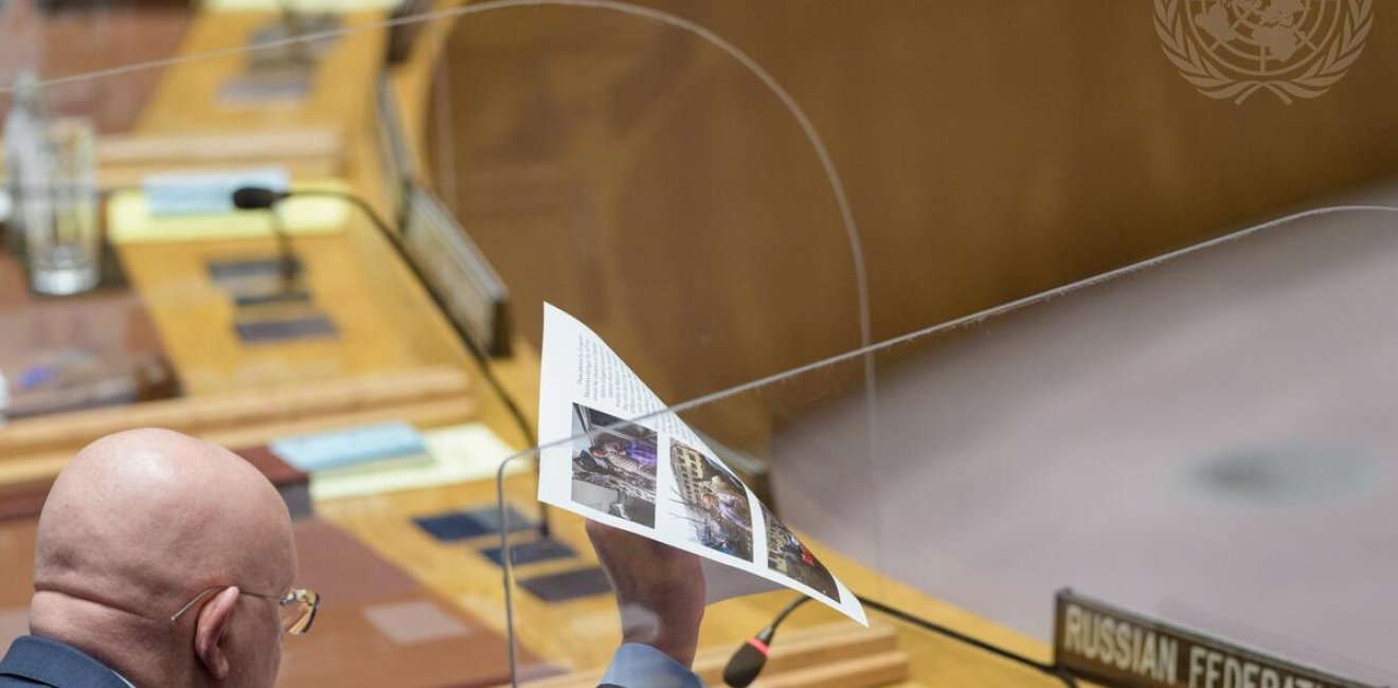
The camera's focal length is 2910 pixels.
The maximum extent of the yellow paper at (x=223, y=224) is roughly 1.0 feet.
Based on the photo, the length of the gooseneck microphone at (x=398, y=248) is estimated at 1.6 feet.
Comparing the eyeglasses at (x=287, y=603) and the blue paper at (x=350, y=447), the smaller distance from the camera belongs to the eyeglasses.
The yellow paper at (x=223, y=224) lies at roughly 11.4 feet from the camera.
